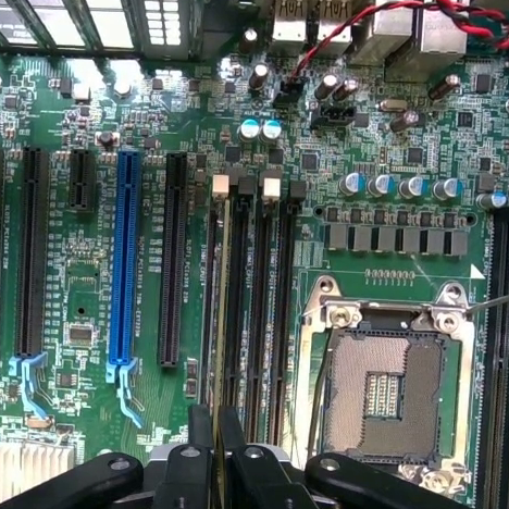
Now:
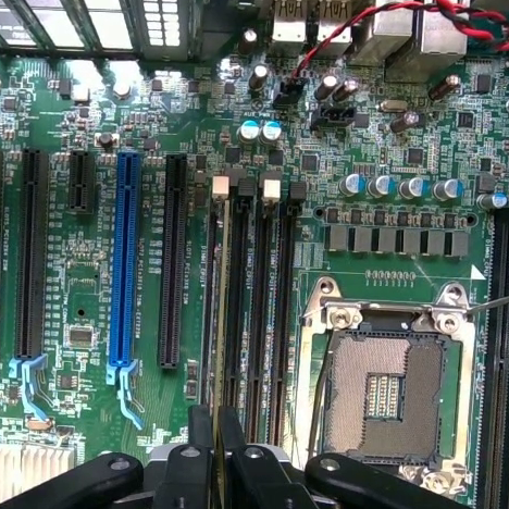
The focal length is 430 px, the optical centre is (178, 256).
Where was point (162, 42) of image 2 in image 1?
[163, 41]
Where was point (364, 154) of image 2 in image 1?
[364, 154]
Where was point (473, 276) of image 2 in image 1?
[473, 276]
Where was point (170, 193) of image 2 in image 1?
[170, 191]
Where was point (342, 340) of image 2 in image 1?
[341, 339]
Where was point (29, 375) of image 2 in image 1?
[29, 373]
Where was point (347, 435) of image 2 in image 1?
[346, 434]
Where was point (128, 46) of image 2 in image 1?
[129, 45]
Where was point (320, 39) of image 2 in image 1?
[320, 38]
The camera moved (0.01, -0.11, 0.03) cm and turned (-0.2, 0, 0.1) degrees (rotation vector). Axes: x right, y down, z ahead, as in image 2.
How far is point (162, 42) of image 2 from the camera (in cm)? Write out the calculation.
Same point in image 1: (163, 41)
Lens distortion: small
Corrected for the turn = (163, 41) rotated by (0.2, 0, -0.1) degrees = (163, 39)
Shift in y = 39 - 42 = -3 px, too small to triangulate
Depth by eye: about 17.4 cm
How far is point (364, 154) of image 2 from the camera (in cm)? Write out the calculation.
Same point in image 1: (364, 154)
Lens distortion: small
Corrected for the turn = (364, 154) rotated by (0.2, 0, -0.1) degrees = (364, 152)
Shift in y = 152 - 154 = -2 px, too small to triangulate
Depth by eye: about 18.8 cm
